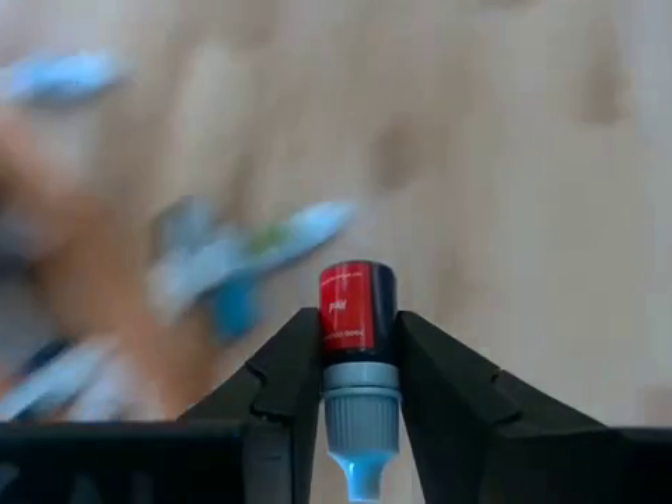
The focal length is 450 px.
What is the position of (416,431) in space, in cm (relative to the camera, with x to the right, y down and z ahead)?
(1.6, 3.6, 9.0)

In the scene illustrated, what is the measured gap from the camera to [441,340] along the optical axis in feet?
0.292

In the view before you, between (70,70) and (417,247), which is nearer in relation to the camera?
(417,247)

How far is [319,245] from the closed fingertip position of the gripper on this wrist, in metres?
0.105

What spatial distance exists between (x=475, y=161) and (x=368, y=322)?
15.9 centimetres

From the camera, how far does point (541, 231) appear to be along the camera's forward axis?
218 millimetres

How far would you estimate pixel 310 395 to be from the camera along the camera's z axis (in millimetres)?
73

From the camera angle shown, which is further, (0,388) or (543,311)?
(543,311)

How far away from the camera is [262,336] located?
7.84 inches

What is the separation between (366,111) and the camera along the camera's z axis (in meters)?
0.234

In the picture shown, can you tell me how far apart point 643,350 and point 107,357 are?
0.774 ft

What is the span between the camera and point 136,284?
0.204 metres

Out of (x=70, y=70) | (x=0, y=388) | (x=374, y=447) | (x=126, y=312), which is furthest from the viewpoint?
(x=70, y=70)

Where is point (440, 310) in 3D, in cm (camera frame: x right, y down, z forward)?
(4.7, 2.6, 20.5)

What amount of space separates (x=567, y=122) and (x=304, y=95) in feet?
0.447

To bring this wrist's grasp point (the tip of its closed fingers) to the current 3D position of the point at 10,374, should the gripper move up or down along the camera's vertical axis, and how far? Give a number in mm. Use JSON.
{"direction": "down", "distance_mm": 27}

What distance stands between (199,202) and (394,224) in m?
0.094

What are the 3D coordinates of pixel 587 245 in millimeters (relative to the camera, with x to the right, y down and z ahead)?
(119, -3, 216)

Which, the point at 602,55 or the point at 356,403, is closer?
the point at 356,403

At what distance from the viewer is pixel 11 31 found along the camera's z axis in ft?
0.795

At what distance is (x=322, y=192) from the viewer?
0.722 feet

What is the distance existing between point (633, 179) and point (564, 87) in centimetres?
5.9

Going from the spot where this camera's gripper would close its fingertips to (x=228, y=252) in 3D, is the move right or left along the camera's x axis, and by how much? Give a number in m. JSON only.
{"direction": "left", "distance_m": 0.055}

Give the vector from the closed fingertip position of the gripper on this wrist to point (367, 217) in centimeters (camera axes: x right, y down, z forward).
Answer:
(0.7, -3.6, 10.7)

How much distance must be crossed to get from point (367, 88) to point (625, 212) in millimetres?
141

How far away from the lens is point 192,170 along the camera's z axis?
0.221 meters

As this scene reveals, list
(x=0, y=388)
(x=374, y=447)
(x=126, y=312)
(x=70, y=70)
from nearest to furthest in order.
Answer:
(x=374, y=447)
(x=0, y=388)
(x=126, y=312)
(x=70, y=70)
